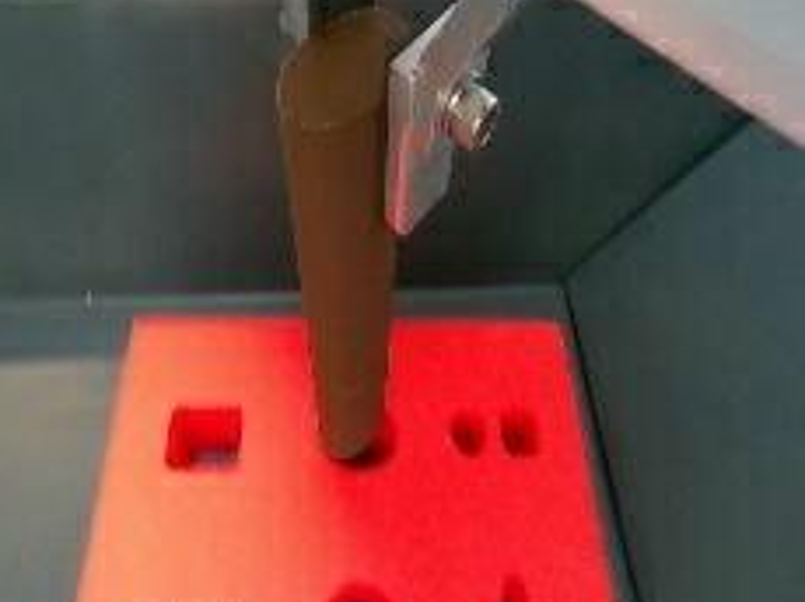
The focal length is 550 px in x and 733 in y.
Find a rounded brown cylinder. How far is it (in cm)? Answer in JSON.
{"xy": [334, 89], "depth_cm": 12.9}
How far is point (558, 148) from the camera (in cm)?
30.8
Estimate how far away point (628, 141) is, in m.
0.306
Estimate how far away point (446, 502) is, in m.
0.251
